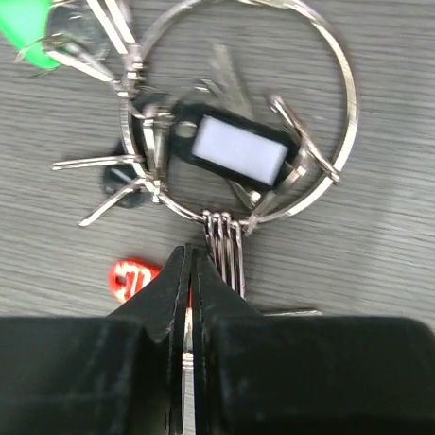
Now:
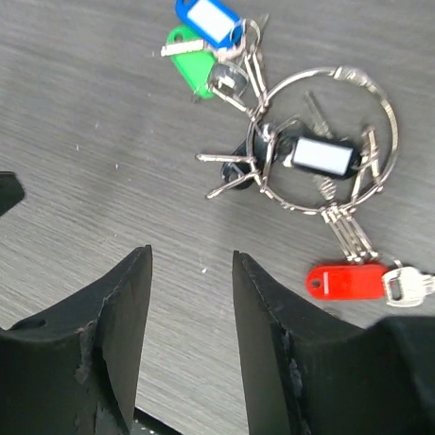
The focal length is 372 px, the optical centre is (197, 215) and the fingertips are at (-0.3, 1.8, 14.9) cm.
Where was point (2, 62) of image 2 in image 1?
out of view
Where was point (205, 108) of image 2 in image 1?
[59, 88]
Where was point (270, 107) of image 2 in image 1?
[150, 69]
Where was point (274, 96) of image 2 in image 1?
[153, 50]
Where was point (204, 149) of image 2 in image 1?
[70, 154]
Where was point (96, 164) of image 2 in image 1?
out of view
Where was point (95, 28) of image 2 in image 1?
out of view
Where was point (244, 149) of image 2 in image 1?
[121, 144]
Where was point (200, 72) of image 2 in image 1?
[31, 25]
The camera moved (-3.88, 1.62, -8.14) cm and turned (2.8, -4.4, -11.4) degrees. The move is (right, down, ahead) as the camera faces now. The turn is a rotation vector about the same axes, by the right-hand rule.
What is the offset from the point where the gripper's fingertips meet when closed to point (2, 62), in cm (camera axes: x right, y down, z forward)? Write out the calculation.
Match in image 1: out of view, so can't triangulate
Depth by eye ≈ 27.8 cm
Right of the camera ≈ -14.8 cm
Down from the camera ≈ -11.5 cm
From the fingertips = (right, down, depth) − fingertips = (-14.8, -11.5, 27.8) − (-0.3, 1.8, 14.9) = (-14.5, -13.3, 12.9) cm
Would the fingertips close on that exact spot? no
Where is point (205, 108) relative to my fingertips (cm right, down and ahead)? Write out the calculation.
Match in image 1: (59, 88)
Lens distortion: small
Corrected for the turn = (59, 88) rotated by (-2.8, 4.4, 11.4) degrees = (117, 90)
Parallax in x = 117 − 205 = -88 px
Pixels from centre = 117 − 197 = -80 px
Depth = (focal length × move right − pixels from centre × move ahead) ÷ parallax = (372 × (-3.88) − (-80) × (-8.14)) ÷ (-88) = (-1443.36 − 651.2) ÷ (-88) = -2094.56 ÷ (-88) = 23.8 cm
Right of the camera = (x − centre x) × depth ÷ focal length = (205 − 197) × 23.8 ÷ 372 = 0.5 cm
Down from the camera = (y − centre y) × depth ÷ focal length = (108 − 215) × 23.8 ÷ 372 = -6.8 cm
From the fingertips = (right, down, depth) − fingertips = (0.5, -6.8, 23.8) − (-0.3, 1.8, 14.9) = (0.8, -8.6, 8.9) cm
Would the fingertips close on that exact spot? no
